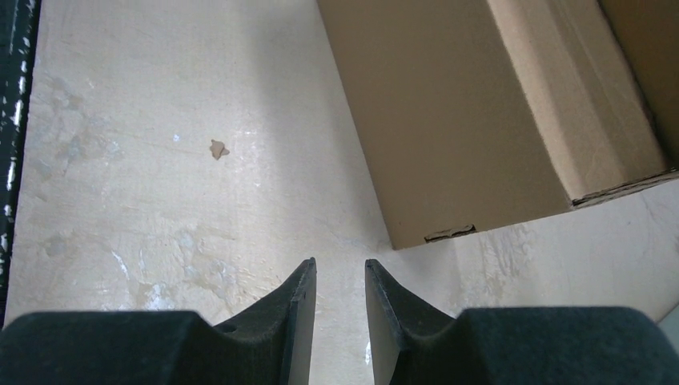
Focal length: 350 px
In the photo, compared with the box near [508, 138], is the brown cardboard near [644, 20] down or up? Up.
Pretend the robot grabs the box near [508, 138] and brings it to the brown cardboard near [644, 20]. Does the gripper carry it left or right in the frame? Right.
